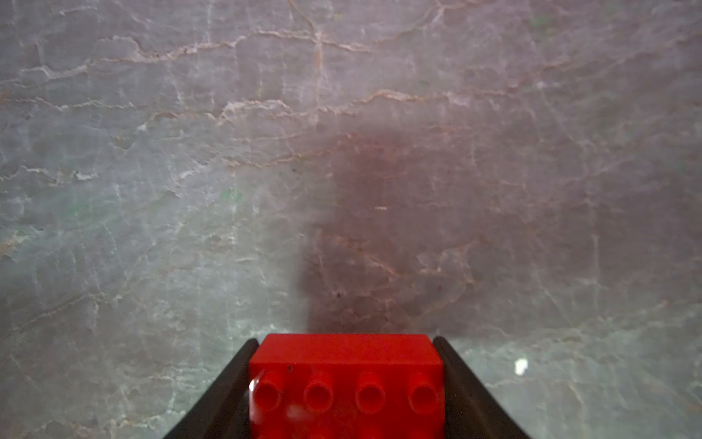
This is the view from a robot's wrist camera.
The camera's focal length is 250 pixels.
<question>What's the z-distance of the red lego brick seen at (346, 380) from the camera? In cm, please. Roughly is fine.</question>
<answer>7 cm or so.</answer>
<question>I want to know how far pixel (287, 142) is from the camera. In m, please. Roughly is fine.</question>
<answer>Roughly 0.14 m from the viewpoint.</answer>
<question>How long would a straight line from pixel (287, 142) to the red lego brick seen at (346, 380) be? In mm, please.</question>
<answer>Just about 109 mm.</answer>
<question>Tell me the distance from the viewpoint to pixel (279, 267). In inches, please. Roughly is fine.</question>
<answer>Depth: 5 in.</answer>
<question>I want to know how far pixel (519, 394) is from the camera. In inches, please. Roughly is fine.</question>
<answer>5 in.</answer>
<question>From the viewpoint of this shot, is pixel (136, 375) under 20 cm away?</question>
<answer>yes</answer>
